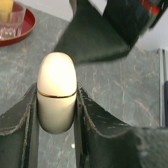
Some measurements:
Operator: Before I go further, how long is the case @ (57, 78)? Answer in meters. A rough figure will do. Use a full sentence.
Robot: End to end, the case @ (57, 78) spans about 0.05 m.
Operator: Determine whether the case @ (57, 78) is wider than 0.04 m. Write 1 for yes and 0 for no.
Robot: 0
